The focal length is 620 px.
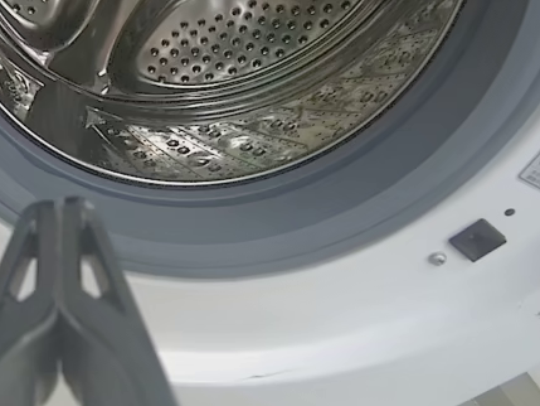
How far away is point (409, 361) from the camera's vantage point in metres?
0.431

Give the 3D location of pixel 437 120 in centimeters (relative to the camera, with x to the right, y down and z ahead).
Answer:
(8.6, -4.5, 37.5)

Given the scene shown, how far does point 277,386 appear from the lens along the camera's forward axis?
0.439 m

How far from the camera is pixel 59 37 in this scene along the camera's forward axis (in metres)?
0.684

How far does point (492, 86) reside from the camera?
0.345 meters

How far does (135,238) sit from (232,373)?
0.121 m

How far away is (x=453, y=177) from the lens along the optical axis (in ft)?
1.224

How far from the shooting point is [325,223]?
1.274ft

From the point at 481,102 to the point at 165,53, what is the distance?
1.481 feet

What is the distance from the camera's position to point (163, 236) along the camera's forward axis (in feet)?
1.282

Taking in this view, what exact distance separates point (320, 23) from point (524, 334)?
1.386 feet

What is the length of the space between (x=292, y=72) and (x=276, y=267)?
396 mm

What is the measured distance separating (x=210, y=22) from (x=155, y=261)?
1.319 ft

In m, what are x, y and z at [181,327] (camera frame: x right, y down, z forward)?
(-0.059, 0.085, 0.429)

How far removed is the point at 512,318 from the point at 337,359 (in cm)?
10.2

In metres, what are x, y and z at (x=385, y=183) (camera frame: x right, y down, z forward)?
(0.061, -0.011, 0.381)

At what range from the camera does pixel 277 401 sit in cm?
44.9

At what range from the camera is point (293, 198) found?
0.417 meters
